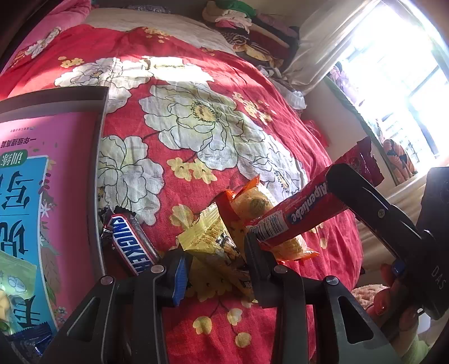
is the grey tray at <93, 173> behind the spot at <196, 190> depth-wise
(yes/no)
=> no
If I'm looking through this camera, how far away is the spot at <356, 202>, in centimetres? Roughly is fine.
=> 7 cm
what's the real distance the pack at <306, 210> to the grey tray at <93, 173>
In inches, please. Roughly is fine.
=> 6 in
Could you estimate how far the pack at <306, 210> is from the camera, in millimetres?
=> 95 mm
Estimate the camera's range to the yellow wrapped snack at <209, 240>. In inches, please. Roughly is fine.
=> 4 in
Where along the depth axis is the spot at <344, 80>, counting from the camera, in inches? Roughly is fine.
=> 46 in
